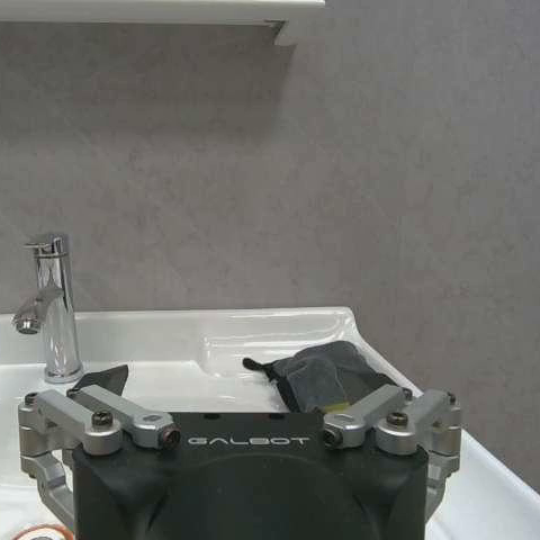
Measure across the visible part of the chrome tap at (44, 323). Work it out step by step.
True size ≈ 18.9 cm
Opposite edges: (35, 236), (51, 382)
Size in the image = √((51 - 35)² + (382 - 236)²) = 147 px
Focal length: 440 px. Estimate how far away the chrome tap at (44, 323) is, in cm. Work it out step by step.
Distance from the camera = focal length × true size / size in the image = 440 × 18.9 / 147 = 56.6 cm
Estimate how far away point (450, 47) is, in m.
0.597
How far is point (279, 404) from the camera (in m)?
0.519
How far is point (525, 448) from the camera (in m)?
0.726
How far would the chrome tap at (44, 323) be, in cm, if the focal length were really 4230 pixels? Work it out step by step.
Distance from the camera = focal length × true size / size in the image = 4230 × 18.9 / 147 = 543.9 cm
